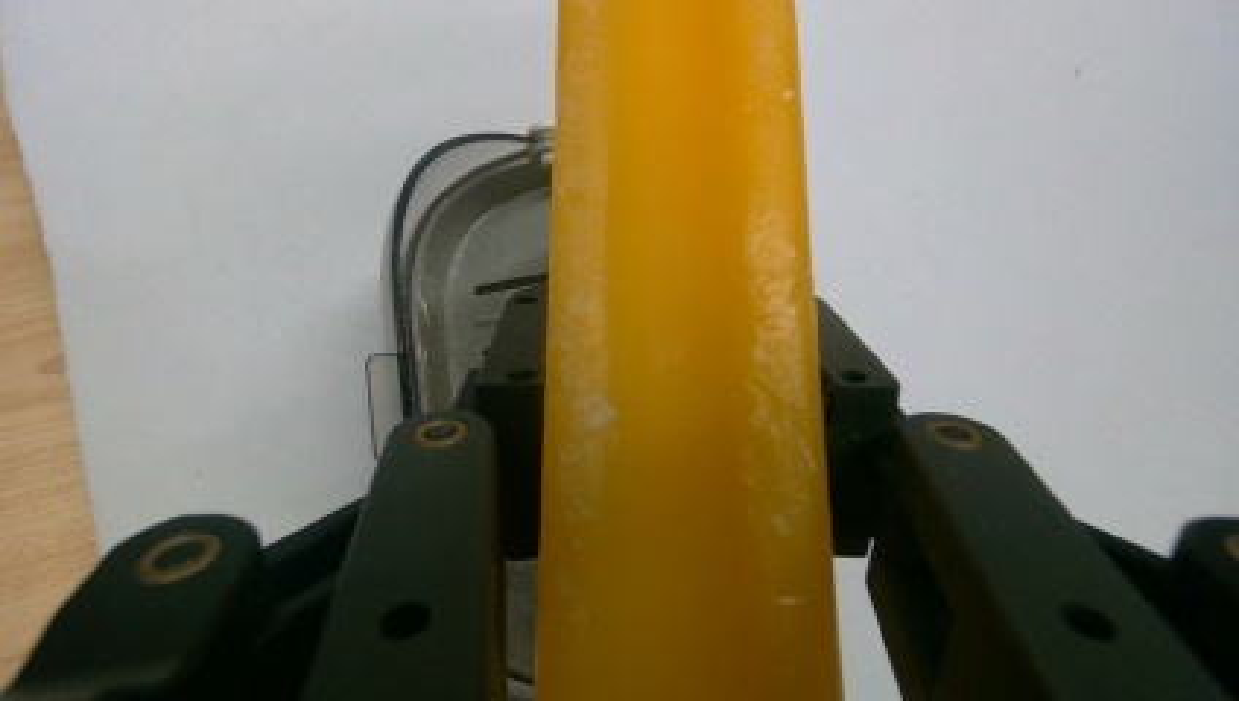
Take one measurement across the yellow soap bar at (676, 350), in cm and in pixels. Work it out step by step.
Real span ≈ 3.2 cm
Edges: (547, 350), (813, 350)
Span in pixels = 813 - 547 = 266 px
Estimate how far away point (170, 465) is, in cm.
16.5
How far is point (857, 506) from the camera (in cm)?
8.5
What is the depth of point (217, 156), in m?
0.19
